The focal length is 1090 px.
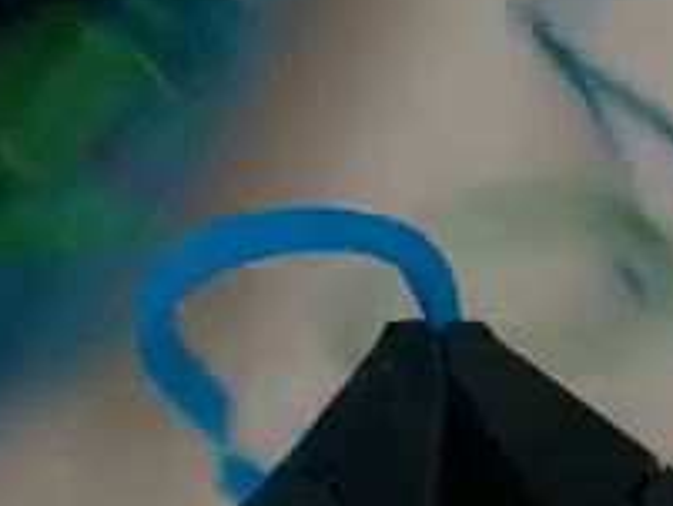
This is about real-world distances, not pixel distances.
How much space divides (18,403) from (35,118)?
0.215 ft

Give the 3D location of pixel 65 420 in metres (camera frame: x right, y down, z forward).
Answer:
(-0.062, 0.038, 0.248)

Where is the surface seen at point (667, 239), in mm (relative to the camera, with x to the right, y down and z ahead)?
(73, -3, 241)

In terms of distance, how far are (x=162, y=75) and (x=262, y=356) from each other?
0.069 metres

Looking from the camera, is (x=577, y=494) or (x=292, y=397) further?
(x=292, y=397)

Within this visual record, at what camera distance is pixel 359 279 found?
247 millimetres

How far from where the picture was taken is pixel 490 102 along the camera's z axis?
0.250m

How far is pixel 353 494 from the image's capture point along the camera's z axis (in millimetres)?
70

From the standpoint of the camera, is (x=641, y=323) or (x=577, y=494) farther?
(x=641, y=323)

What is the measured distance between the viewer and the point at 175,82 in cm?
25.0

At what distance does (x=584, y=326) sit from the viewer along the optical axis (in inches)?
9.45

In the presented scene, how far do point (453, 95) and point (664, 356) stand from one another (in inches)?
2.93

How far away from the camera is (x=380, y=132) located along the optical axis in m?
0.252

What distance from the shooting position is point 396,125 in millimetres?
252

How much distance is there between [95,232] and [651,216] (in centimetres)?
12.5

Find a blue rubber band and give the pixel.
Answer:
(286,273)

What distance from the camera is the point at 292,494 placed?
0.229 ft
